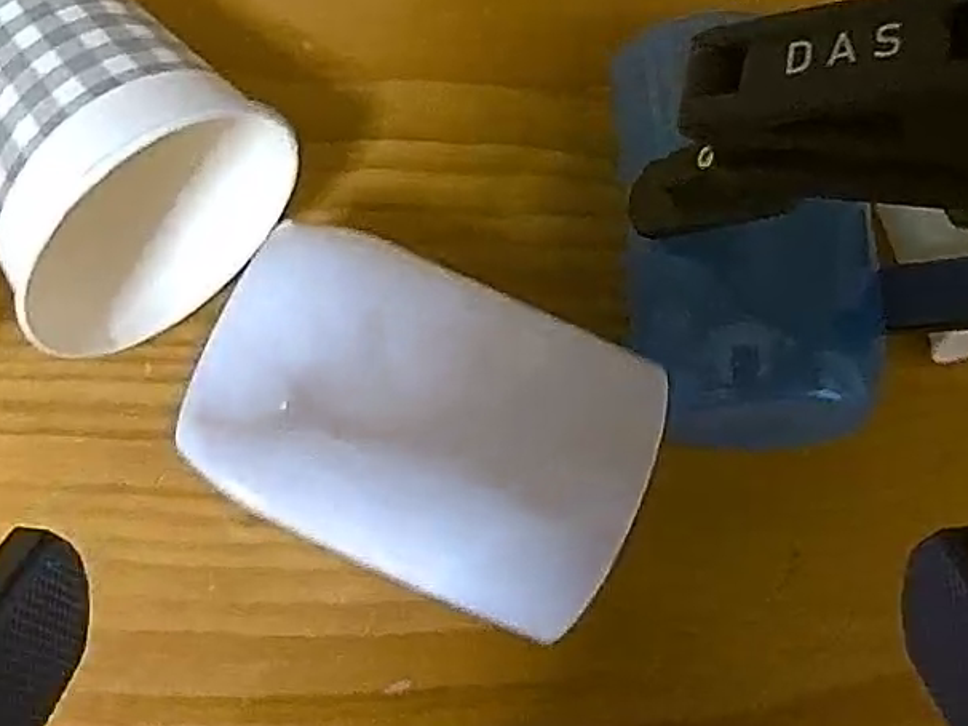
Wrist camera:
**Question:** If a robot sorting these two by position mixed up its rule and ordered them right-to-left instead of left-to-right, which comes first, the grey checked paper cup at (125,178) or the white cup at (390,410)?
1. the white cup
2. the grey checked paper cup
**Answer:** 1

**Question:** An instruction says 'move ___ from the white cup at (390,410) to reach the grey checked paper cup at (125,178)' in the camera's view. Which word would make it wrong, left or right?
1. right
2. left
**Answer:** 1

